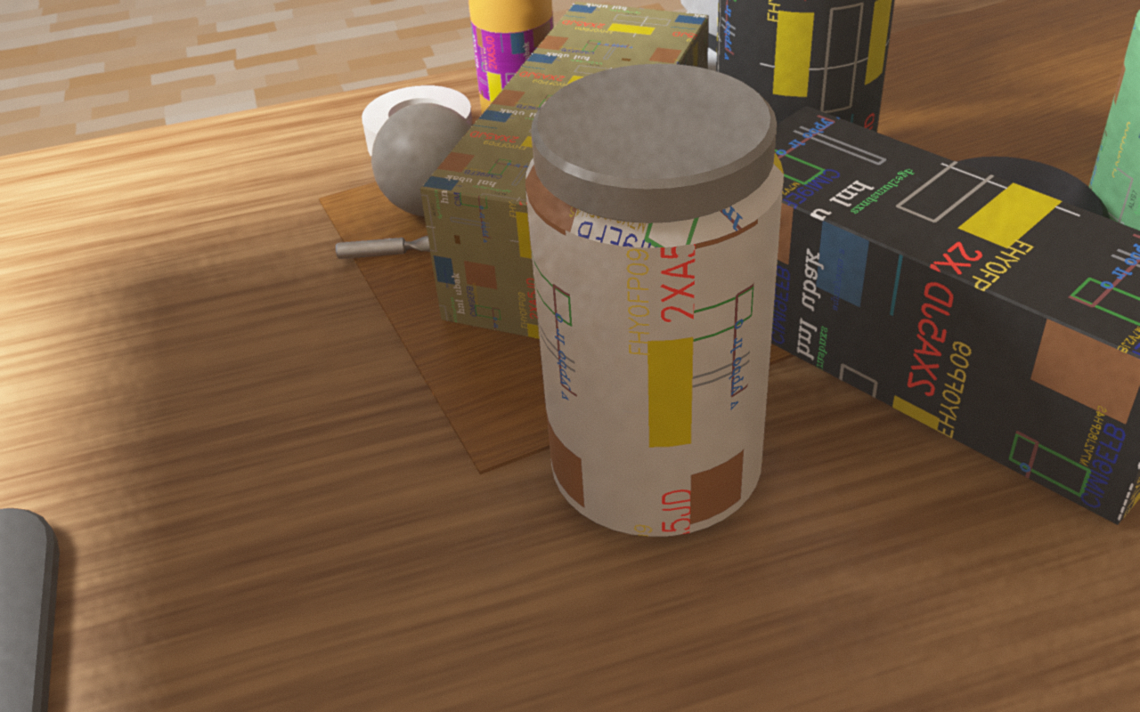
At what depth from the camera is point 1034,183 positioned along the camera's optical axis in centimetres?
52.6

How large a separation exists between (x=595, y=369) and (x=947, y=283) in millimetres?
139

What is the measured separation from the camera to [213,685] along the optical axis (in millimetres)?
389

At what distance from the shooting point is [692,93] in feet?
1.191

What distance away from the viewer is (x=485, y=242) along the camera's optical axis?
19.29 inches

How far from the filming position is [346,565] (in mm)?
426

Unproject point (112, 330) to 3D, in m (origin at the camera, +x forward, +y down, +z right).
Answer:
(0.541, -0.012, -0.215)

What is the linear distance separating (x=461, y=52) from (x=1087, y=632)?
7.003 ft

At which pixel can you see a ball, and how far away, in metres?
[414,150], 0.556 metres

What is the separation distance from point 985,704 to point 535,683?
5.70 inches

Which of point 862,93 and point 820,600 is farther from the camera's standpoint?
point 862,93

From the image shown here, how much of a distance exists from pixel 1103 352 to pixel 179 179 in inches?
18.99

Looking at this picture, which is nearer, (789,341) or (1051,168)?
(789,341)

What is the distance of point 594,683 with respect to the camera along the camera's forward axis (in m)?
0.382

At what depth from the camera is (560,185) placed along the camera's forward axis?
341 mm

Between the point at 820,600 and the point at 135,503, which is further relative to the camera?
the point at 135,503

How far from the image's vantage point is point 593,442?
397 mm

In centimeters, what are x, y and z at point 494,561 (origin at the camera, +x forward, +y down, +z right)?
(42.4, 7.5, -2.8)
